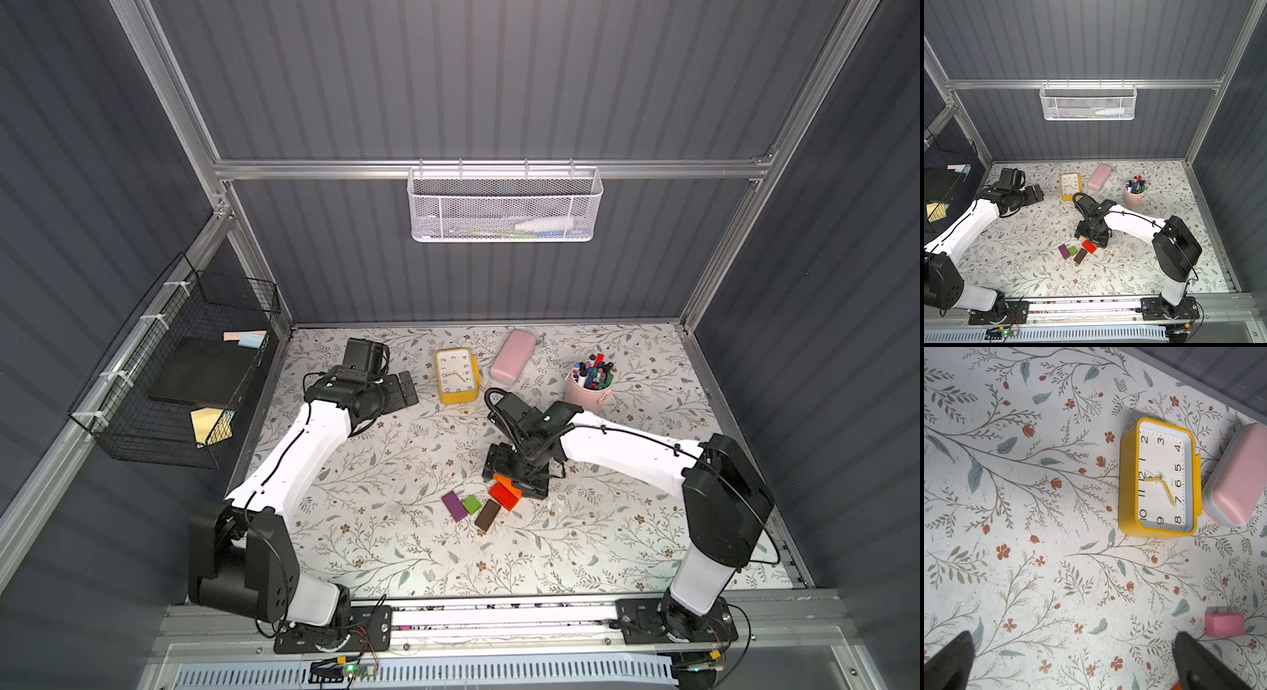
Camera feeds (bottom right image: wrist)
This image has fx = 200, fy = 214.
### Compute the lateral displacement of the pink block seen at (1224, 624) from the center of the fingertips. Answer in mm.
219 mm right.

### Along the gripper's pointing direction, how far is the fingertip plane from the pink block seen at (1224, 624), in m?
0.142 m.

